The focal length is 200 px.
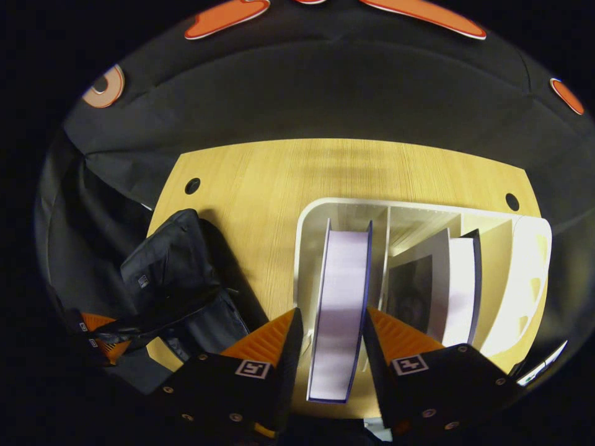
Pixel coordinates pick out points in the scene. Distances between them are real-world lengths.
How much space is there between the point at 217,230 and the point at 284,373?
0.375m

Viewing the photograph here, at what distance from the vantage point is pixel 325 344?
127mm

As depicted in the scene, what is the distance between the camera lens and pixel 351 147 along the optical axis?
1.374 ft

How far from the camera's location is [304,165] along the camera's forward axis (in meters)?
0.425

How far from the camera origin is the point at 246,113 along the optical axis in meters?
0.341

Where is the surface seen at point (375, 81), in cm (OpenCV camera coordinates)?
(10.7, -24.9, 21.2)

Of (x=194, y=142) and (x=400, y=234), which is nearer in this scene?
(x=400, y=234)

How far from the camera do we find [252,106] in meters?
0.319

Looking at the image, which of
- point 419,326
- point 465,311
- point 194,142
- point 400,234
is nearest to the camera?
point 465,311

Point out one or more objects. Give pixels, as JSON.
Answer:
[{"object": "bookshelf", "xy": [522, 261]}]

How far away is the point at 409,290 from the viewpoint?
16.4cm

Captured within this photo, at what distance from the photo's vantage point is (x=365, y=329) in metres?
0.123

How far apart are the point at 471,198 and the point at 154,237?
2.307ft

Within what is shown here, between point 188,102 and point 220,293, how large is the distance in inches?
16.45

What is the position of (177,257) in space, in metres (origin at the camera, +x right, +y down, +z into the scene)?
(-0.235, 0.072, 0.331)

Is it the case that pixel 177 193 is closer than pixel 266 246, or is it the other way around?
pixel 266 246

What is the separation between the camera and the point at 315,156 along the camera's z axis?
42.9cm

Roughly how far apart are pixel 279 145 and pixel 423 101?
344 millimetres
